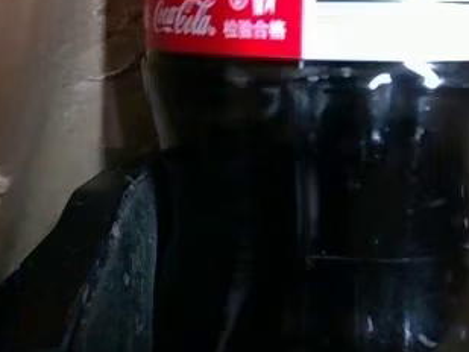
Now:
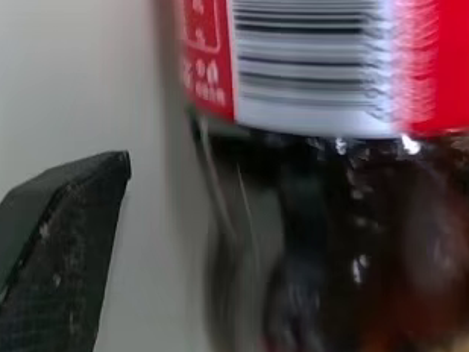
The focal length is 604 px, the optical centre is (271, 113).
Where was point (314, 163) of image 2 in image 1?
moved
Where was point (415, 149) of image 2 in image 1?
moved
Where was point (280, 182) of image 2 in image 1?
on the gripper
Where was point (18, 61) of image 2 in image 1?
out of view
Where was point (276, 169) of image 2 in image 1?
on the gripper
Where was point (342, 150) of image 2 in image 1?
moved
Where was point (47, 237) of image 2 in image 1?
on the gripper
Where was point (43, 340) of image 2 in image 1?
on the gripper
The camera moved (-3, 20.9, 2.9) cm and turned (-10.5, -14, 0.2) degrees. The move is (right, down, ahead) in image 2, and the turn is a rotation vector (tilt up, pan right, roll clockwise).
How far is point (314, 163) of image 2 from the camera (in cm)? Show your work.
Match in image 1: it moved, so can't triangulate
Depth: about 7.3 cm
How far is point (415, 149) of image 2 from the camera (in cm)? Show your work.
Match in image 1: it moved, so can't triangulate
Depth: about 7.4 cm
